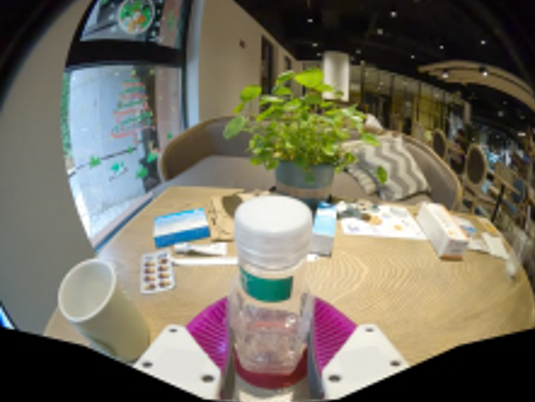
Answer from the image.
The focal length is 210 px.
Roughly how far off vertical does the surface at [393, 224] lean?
89°
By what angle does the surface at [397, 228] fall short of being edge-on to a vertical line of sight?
90°
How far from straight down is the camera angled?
63°
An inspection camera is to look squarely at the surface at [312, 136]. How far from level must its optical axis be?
30°
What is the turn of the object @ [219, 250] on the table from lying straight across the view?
1°
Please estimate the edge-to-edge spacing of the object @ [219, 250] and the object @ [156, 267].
0.012 m
